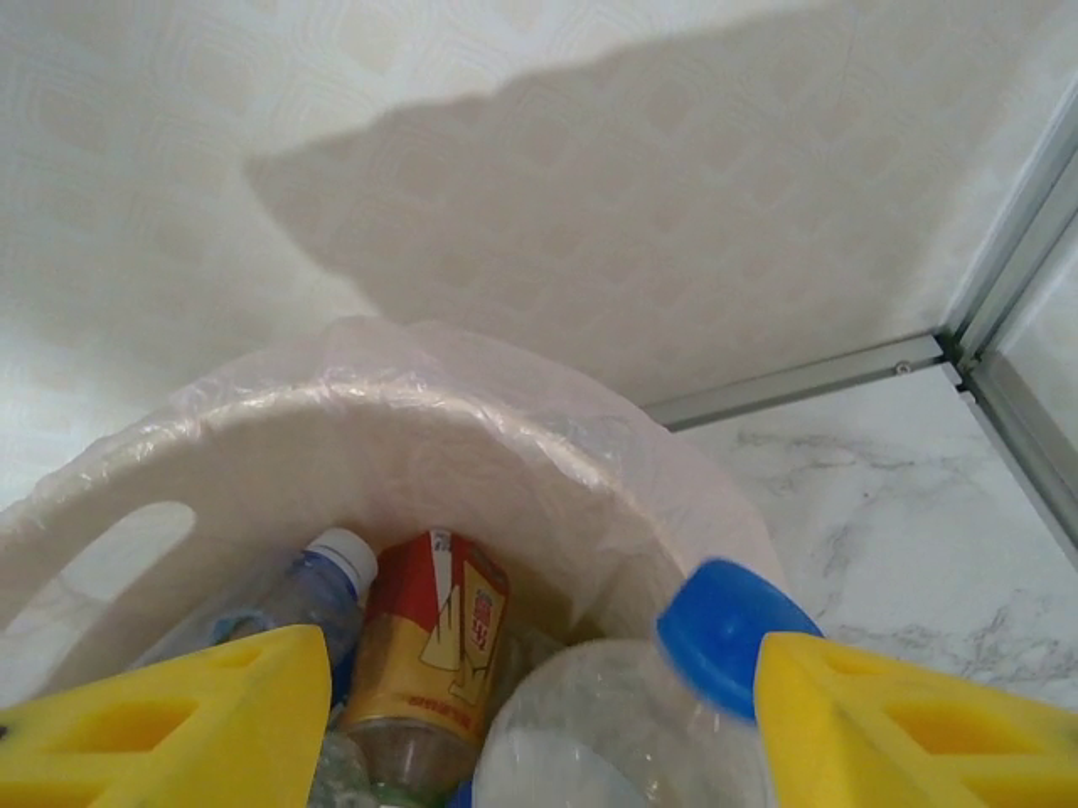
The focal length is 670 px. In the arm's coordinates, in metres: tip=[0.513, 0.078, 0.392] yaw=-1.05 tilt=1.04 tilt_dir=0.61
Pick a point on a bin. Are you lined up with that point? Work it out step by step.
Bin: pixel (388, 430)
Going straight down, the gripper lands at: (614, 777)
Error right in the image ≈ -0.072 m
Error up in the image ≈ 0.105 m
Image right, in the arm's axes = (cos(yaw), sin(yaw)) = (cos(-1.05), sin(-1.05)) = (0.498, -0.867)
Image up, in the arm's axes = (-sin(yaw), cos(yaw)) = (0.867, 0.498)
Move = error right × image right + error up × image up = -0.072 × (0.498, -0.867) + 0.105 × (0.867, 0.498) = (0.055, 0.115) m
Target = tip + move = (0.513, 0.078) + (0.055, 0.115) = (0.568, 0.193) m
Distance to move = √(0.055² + 0.115²) = 0.127 m
Lined up (within 0.02 m)? 0.127 ≥ 0.02, so no
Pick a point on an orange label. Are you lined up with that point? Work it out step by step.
Orange label: pixel (435, 606)
Going straight down, the gripper lands at: (614, 777)
Error right in the image ≈ -0.074 m
Error up in the image ≈ 0.066 m
Image right, in the arm's axes = (cos(yaw), sin(yaw)) = (cos(-1.05), sin(-1.05)) = (0.498, -0.867)
Image up, in the arm's axes = (-sin(yaw), cos(yaw)) = (0.867, 0.498)
Move = error right × image right + error up × image up = -0.074 × (0.498, -0.867) + 0.066 × (0.867, 0.498) = (0.020, 0.097) m
Target = tip + move = (0.513, 0.078) + (0.020, 0.097) = (0.533, 0.175) m
Distance to move = √(0.020² + 0.097²) = 0.099 m
Lined up (within 0.02 m)? 0.099 ≥ 0.02, so no
